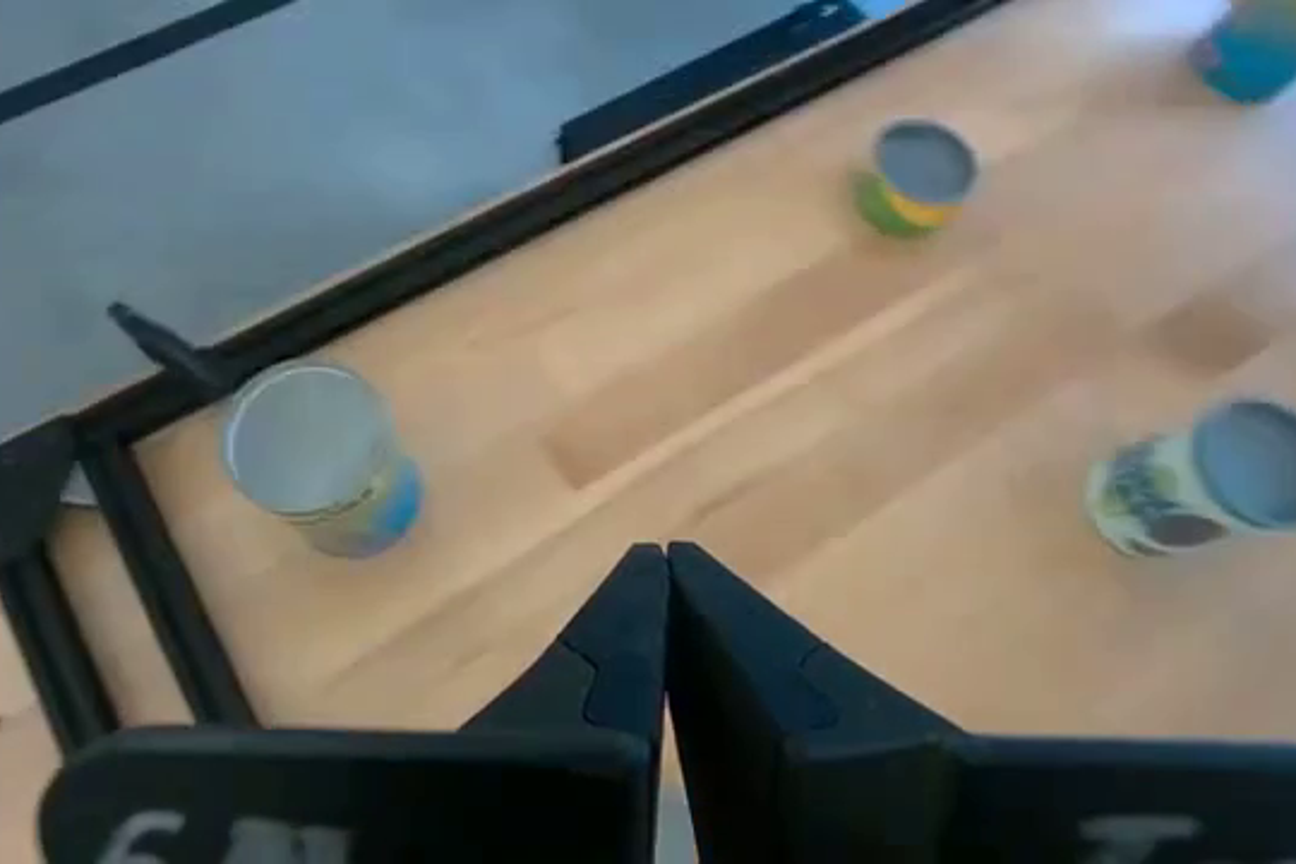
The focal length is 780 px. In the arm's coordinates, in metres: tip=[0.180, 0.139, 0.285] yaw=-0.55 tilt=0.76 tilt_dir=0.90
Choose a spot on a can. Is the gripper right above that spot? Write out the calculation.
Can: pixel (1237, 478)
Going straight down, the gripper lands at: (540, 716)
Gap right in the picture: about 0.318 m
Gap up in the picture: about 0.099 m
Picture right, in the arm's axes = (cos(yaw), sin(yaw)) = (cos(-0.55), sin(-0.55)) = (0.853, -0.523)
Picture up, in the arm's axes = (-sin(yaw), cos(yaw)) = (0.523, 0.853)
Move = gap right * picture right + gap up * picture up = 0.318 * (0.853, -0.523) + 0.099 * (0.523, 0.853) = (0.323, -0.082) m
Target = tip + move = (0.180, 0.139) + (0.323, -0.082) = (0.503, 0.057) m
Distance to move = sqrt(0.323^2 + (-0.082)^2) = 0.333 m
Lined up (within 0.02 m)? 0.333 >= 0.02, so no
